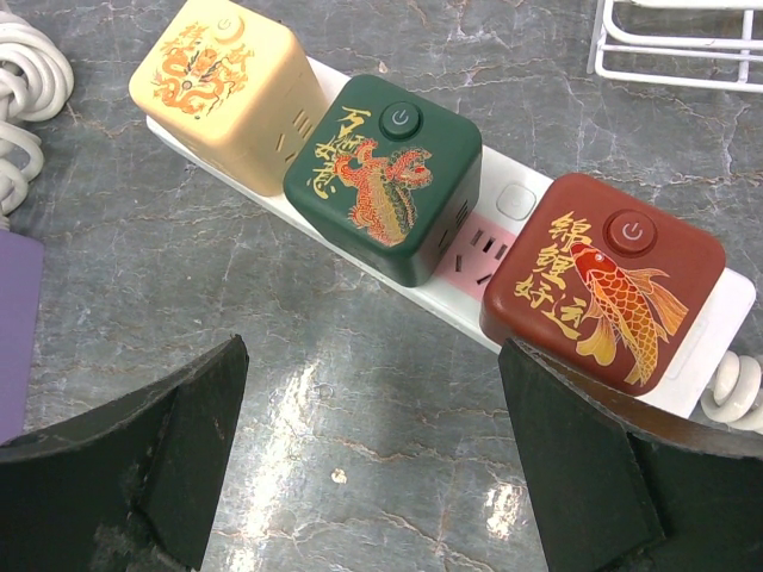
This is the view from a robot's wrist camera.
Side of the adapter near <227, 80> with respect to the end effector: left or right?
left

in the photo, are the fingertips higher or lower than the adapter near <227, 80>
lower

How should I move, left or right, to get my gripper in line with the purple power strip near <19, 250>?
left

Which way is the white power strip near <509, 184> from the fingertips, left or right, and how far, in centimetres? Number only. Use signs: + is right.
5.7

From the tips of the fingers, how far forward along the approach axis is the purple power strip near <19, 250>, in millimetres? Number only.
111

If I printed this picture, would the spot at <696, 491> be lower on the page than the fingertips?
yes

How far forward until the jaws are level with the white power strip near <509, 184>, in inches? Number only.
3.1

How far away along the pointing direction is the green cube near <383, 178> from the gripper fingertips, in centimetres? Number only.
3.2

